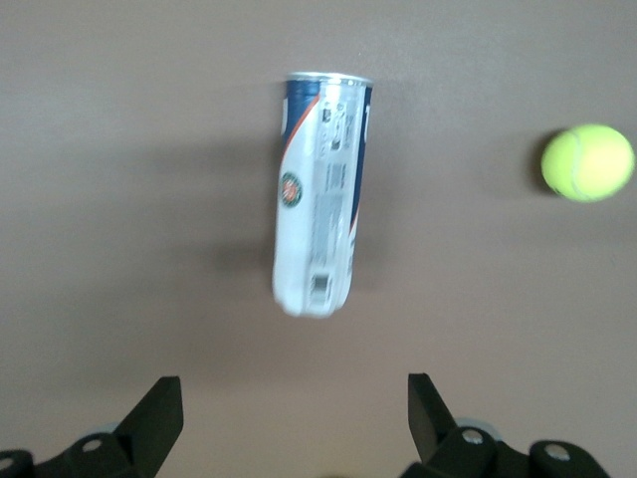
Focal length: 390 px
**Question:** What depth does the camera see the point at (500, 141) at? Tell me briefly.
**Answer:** Maybe 372 mm.

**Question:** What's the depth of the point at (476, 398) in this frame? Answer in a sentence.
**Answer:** I'd say 462 mm.

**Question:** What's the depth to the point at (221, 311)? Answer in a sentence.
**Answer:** That's 436 mm.

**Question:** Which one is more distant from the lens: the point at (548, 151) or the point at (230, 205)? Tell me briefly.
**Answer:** Probably the point at (230, 205).

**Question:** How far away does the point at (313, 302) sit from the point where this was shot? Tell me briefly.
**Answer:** Roughly 353 mm from the viewpoint.

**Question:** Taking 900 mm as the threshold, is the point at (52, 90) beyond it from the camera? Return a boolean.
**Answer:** False

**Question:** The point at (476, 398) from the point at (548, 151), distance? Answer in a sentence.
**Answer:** The distance is about 296 mm.

